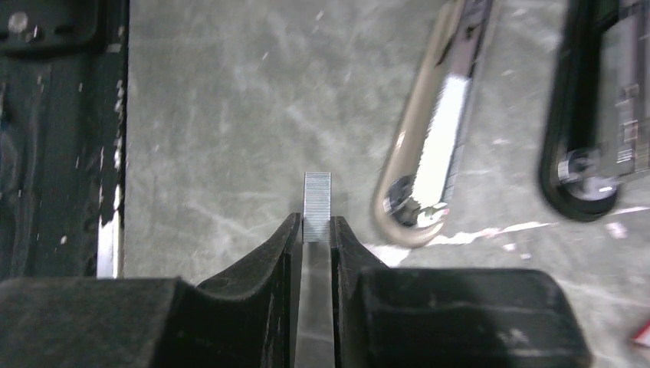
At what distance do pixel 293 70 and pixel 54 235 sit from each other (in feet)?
0.499

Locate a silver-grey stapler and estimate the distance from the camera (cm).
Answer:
(429, 146), 15.3 cm

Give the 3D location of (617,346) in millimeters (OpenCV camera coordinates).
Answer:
(137, 79, 158)

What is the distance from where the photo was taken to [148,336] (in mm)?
31

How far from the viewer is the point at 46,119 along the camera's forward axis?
7.13 inches

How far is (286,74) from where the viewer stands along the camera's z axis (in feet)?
0.643

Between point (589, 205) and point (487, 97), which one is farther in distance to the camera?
point (487, 97)

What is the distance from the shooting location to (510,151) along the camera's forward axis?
186 mm

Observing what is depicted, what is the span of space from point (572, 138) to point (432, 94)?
7.9cm

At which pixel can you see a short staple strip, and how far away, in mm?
[316, 198], 151 mm

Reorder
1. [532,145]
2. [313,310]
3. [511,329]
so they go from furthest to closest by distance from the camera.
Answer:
[532,145], [313,310], [511,329]

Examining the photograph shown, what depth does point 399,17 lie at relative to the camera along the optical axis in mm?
211

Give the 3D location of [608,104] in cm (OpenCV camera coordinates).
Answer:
(14.3, -4.0, 17.0)

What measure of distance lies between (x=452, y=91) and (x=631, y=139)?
87 mm

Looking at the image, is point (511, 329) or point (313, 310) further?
point (313, 310)

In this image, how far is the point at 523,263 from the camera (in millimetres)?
168

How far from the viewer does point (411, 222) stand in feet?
0.539

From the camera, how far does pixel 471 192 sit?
0.178 meters

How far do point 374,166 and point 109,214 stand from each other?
0.458 feet
